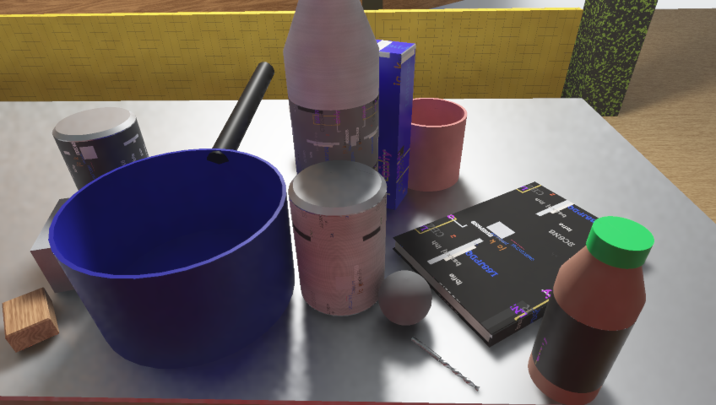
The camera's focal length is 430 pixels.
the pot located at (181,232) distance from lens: 44 cm
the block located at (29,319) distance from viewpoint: 34 cm
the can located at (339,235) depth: 31 cm
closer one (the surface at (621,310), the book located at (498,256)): the surface at (621,310)
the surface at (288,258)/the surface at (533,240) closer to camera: the surface at (288,258)
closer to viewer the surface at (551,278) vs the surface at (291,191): the surface at (291,191)
